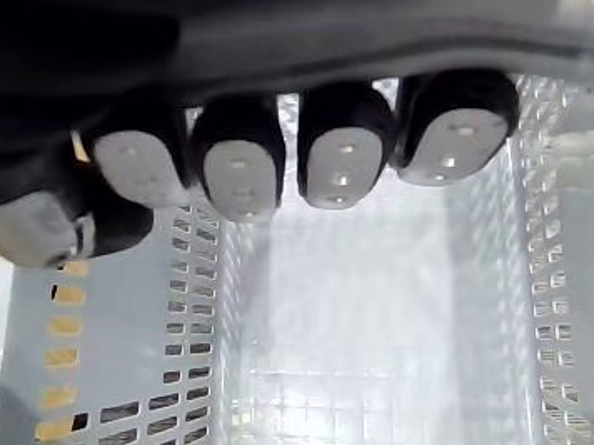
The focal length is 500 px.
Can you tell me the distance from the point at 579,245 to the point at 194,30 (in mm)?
217

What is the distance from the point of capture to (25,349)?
7.80 inches

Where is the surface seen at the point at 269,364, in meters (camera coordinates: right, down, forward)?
(-0.020, 0.102, 0.361)

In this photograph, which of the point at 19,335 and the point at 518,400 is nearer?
the point at 19,335

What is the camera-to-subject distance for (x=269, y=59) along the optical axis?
0.072m

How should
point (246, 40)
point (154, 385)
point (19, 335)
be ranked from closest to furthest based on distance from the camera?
point (246, 40), point (19, 335), point (154, 385)

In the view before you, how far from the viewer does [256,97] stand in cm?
8.1

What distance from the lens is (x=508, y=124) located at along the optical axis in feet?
0.275

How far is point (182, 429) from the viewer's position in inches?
12.45

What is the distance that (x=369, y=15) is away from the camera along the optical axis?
6.8 centimetres

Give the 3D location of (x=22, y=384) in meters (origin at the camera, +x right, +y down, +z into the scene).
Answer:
(-0.112, 0.066, 0.195)

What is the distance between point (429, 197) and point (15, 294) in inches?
10.61

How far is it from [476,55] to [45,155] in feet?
0.209

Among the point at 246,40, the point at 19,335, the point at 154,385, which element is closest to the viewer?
the point at 246,40

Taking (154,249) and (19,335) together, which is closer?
(19,335)

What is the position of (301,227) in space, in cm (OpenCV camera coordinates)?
(0.2, 0.4, 37.5)

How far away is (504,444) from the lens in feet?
1.053

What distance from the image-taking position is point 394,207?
1.203 feet

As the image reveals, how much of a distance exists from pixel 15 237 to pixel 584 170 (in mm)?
213

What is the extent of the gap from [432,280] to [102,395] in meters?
0.222

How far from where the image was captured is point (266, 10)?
0.220 feet

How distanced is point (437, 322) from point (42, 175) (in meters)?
0.310

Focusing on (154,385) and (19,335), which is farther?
(154,385)
